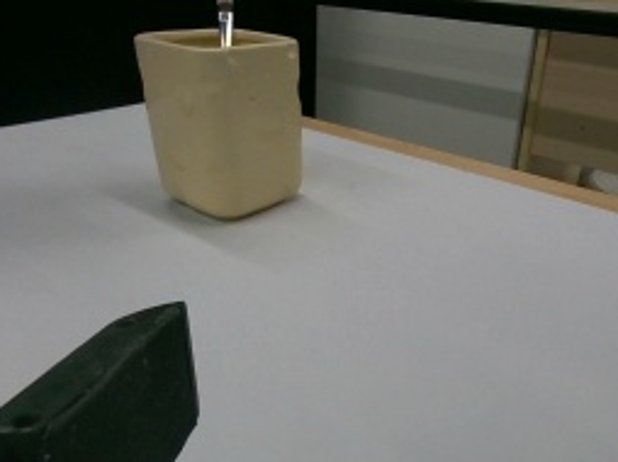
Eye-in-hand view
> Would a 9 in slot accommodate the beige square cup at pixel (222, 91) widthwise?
Yes
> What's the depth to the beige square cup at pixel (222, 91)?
Roughly 31.0 cm from the viewpoint.
